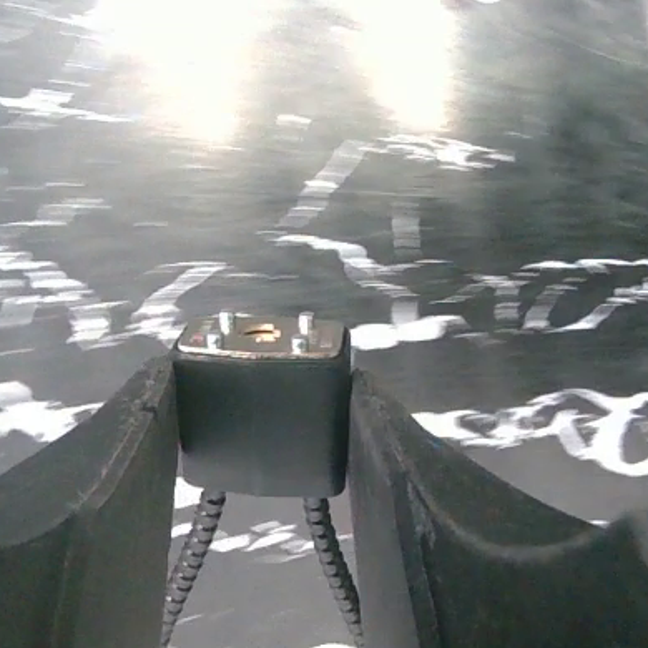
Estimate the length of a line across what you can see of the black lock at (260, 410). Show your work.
Real size ≈ 3.4 cm
Edges: (257, 494), (264, 316)
Apparent size = √((264 - 257)² + (494 - 316)²) = 178 px
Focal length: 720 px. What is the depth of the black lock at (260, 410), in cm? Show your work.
Depth = focal length · real size / apparent size = 720 · 3.4 / 178 = 13.8 cm
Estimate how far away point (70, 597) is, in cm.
6.3
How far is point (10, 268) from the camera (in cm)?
29.3
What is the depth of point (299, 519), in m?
0.272
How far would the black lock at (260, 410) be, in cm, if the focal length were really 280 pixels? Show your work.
Depth = focal length · real size / apparent size = 280 · 3.4 / 178 = 5.3 cm
